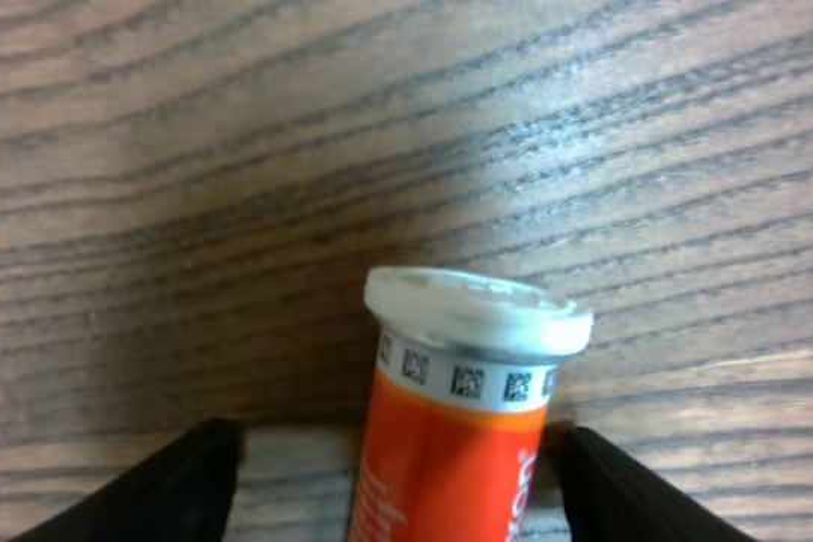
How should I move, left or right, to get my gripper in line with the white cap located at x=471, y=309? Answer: right
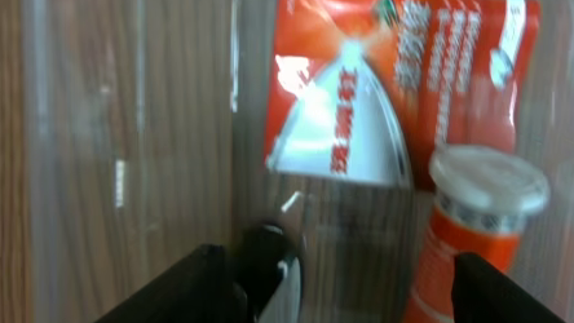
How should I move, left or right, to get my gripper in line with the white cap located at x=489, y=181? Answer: right
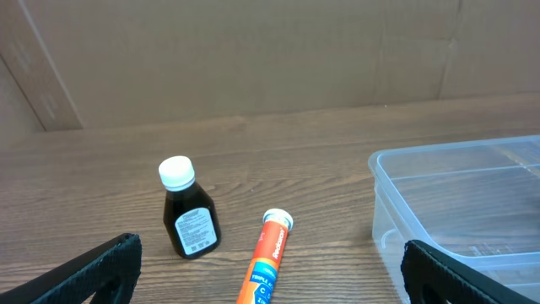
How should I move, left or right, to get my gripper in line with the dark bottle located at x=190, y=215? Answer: left
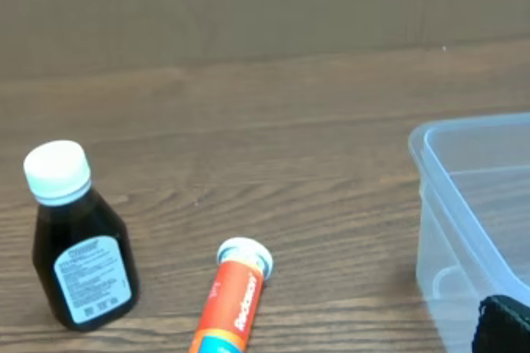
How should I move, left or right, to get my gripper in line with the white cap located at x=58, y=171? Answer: left
